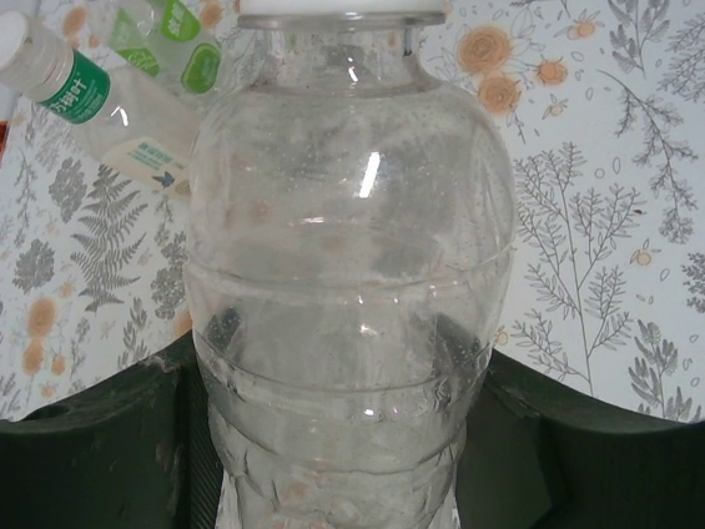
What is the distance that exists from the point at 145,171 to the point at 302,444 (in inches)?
12.25

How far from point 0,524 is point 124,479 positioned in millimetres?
24

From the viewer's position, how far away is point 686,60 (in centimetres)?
32.6

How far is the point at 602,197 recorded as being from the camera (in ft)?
1.07

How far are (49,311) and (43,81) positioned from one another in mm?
297

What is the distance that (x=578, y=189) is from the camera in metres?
0.33

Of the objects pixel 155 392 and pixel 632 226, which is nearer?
pixel 155 392

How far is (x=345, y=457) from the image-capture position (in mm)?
85

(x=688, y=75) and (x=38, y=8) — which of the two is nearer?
(x=688, y=75)

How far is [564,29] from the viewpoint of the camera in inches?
14.12

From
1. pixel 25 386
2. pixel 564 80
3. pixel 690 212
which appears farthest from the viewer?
pixel 25 386

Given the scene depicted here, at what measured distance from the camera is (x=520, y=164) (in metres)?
0.35

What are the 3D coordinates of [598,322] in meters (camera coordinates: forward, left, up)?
(0.312, -0.154, -0.036)

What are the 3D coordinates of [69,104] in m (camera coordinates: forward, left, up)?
(0.282, 0.170, 0.096)

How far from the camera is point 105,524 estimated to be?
0.07 meters

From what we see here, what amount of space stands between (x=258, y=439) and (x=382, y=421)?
2.4 centimetres

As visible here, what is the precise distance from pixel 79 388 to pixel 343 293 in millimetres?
459

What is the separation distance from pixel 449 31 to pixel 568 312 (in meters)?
0.24

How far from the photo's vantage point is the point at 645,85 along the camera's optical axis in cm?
33.1

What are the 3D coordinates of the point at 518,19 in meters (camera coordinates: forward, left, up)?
(0.372, -0.126, 0.186)

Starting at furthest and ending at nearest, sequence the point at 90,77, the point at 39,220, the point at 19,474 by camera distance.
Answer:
the point at 39,220
the point at 90,77
the point at 19,474

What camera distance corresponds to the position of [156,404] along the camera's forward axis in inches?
3.18

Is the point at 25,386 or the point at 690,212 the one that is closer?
the point at 690,212
